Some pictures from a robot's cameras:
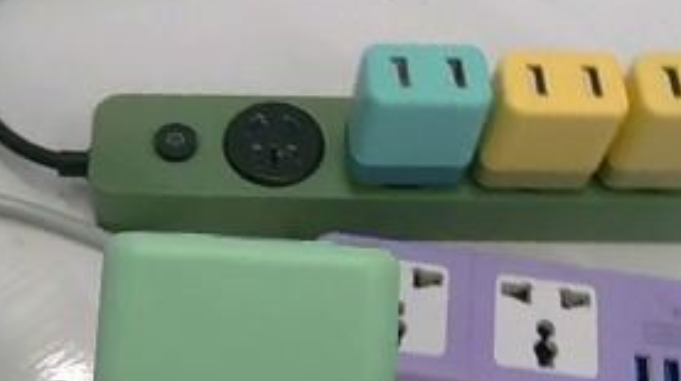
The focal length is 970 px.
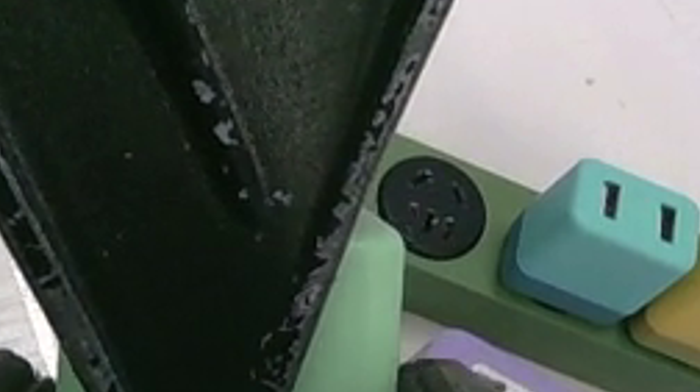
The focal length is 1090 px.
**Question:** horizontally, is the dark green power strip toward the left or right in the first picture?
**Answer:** left

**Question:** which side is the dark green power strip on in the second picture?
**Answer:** right

